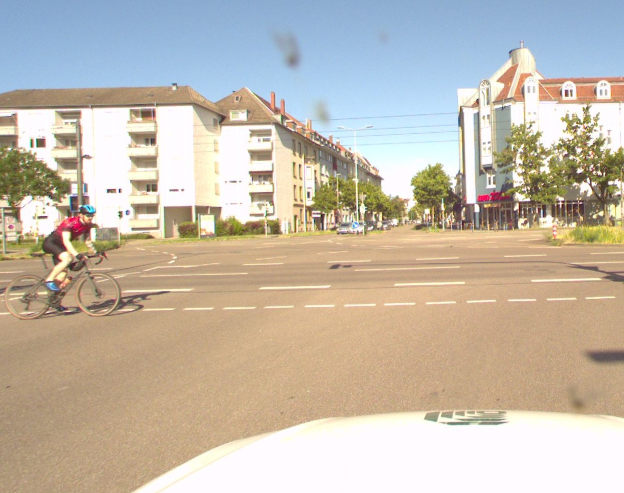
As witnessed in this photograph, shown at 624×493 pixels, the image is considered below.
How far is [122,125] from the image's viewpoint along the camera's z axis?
209 ft

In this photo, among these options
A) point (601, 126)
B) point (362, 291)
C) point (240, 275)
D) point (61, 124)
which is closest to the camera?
point (362, 291)

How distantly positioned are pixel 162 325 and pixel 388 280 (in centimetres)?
508

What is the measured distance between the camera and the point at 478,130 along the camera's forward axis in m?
53.5

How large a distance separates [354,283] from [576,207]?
161 feet

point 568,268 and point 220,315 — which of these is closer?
point 220,315

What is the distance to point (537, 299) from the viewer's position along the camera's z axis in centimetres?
800

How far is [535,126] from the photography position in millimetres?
49389

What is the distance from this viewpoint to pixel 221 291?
11804 mm

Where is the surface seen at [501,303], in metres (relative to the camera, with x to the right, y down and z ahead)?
(3.16, 0.97, 7.99)

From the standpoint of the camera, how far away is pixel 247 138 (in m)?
67.3

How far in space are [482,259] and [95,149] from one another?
57695 millimetres

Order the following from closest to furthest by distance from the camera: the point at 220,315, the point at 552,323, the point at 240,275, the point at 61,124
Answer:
the point at 552,323 → the point at 220,315 → the point at 240,275 → the point at 61,124

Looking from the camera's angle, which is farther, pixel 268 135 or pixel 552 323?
pixel 268 135

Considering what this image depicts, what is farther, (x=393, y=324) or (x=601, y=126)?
(x=601, y=126)

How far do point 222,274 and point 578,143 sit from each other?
41608mm

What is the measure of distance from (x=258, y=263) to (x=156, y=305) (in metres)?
8.74

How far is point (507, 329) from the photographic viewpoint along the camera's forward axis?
6.16m

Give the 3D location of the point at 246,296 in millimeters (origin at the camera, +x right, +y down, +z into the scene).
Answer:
(-1131, 963, 10764)

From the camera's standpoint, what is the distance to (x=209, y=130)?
215 feet

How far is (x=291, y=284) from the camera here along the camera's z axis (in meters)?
12.3

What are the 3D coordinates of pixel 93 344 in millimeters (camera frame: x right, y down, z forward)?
(-2537, 1183, 7369)

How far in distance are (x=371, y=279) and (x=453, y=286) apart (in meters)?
2.47
